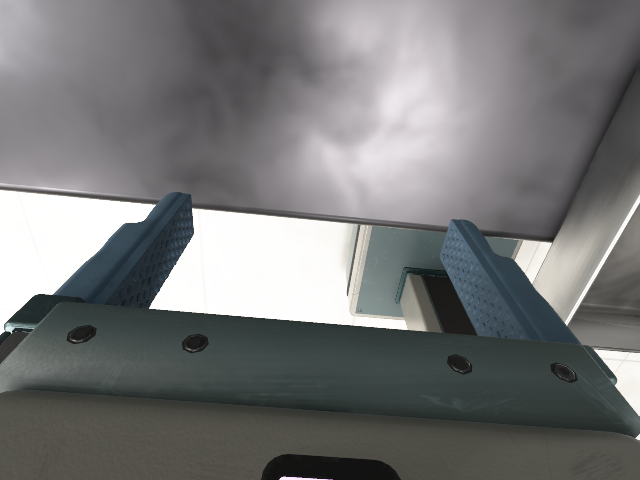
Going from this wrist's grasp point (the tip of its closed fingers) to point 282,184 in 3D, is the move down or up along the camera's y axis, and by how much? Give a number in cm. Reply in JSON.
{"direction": "up", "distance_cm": 4.1}

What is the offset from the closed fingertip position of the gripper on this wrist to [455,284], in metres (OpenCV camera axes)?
(0.054, 0.024, -0.014)

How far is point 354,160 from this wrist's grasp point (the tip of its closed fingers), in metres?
0.151

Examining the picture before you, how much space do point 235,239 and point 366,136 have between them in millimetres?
1094

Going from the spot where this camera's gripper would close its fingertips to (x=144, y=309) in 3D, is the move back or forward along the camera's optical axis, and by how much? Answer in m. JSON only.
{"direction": "back", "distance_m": 0.088}

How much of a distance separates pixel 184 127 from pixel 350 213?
0.496 ft

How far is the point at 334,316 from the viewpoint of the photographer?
1.507 m

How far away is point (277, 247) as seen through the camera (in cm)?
134.3

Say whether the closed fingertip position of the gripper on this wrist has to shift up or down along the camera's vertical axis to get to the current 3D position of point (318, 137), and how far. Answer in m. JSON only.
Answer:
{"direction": "up", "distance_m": 0.074}

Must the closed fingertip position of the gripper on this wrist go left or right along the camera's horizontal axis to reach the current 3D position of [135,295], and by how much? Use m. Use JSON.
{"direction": "left", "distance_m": 0.056}

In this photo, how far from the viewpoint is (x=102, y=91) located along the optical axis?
0.906 ft

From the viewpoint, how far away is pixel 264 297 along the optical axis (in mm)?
1461

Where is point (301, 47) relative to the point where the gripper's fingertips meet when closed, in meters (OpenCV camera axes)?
(-0.013, -0.129, 0.096)

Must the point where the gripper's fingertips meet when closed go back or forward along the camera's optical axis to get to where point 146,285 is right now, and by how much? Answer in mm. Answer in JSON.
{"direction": "back", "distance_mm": 46}

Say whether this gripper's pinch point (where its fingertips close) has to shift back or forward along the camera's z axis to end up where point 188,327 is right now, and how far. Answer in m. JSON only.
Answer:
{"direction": "back", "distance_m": 0.091}

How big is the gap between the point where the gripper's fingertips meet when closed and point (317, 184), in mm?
153

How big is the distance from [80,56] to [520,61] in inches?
12.29

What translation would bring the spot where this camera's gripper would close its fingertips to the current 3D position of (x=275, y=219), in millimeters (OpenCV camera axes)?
(-154, -65, 1122)

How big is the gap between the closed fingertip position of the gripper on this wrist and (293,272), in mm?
1245

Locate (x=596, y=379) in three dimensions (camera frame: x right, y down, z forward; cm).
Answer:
(5.3, 2.7, 7.2)
